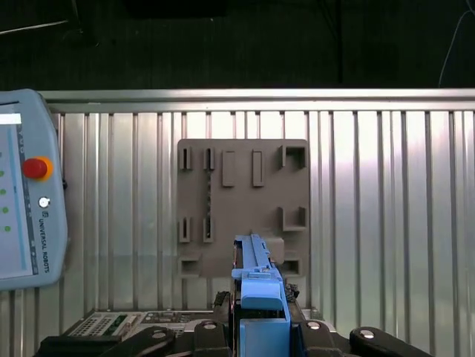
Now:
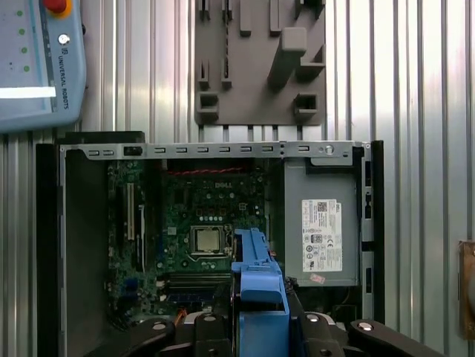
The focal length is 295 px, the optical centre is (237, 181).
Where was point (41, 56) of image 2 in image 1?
[22, 215]
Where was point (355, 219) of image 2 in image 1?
out of view
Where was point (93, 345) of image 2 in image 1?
out of view
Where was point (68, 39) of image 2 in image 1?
[49, 200]
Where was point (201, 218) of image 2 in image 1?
out of view
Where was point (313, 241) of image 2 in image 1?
out of view
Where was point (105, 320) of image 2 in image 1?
out of view
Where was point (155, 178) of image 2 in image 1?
hidden
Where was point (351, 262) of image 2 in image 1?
out of view
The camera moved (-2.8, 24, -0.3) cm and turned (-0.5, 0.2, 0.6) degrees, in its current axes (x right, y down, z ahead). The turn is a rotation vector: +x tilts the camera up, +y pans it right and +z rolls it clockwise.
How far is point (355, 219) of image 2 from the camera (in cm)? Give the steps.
Match in image 1: out of view, so can't triangulate
Depth ≈ 31.4 cm
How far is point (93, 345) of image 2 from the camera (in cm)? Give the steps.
Match in image 1: out of view, so can't triangulate
Depth ≈ 40.2 cm
